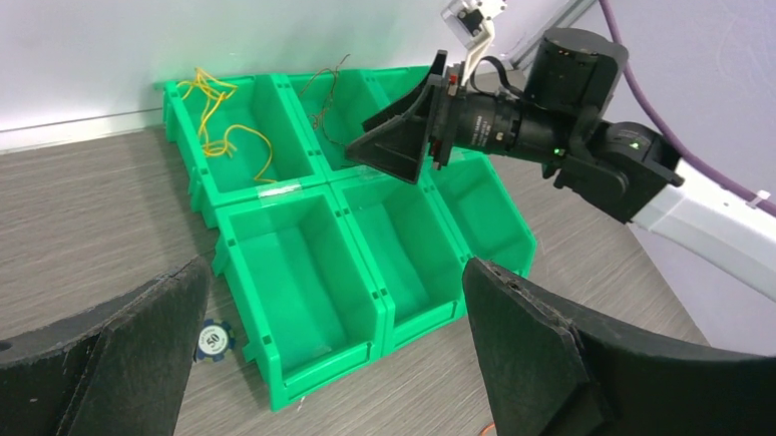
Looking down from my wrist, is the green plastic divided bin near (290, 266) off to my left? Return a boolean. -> True
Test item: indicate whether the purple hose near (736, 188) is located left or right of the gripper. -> Right
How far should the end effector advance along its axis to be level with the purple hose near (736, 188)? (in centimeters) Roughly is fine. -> Approximately 16 centimeters
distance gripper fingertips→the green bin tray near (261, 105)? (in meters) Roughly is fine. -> Approximately 0.41 meters
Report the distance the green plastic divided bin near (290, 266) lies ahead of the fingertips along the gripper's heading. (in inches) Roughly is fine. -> Approximately 7 inches
